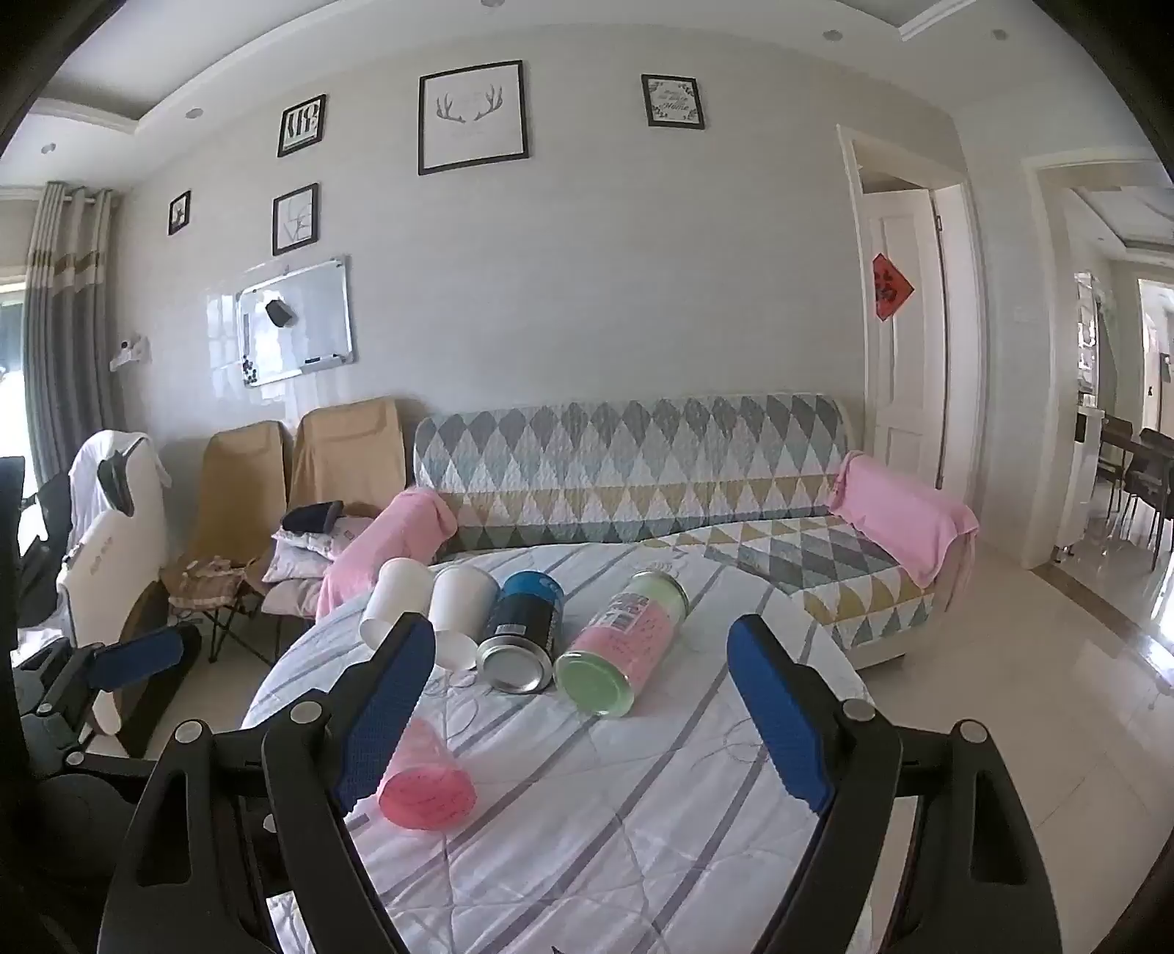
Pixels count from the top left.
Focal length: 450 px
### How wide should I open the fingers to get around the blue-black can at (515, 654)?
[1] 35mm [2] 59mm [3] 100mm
2

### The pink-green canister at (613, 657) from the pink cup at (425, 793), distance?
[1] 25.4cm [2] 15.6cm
2

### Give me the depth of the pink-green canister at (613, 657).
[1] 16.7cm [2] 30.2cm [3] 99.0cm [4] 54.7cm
2

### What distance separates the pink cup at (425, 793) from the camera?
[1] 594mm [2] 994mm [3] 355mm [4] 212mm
4

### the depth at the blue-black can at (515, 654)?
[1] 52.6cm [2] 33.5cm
2

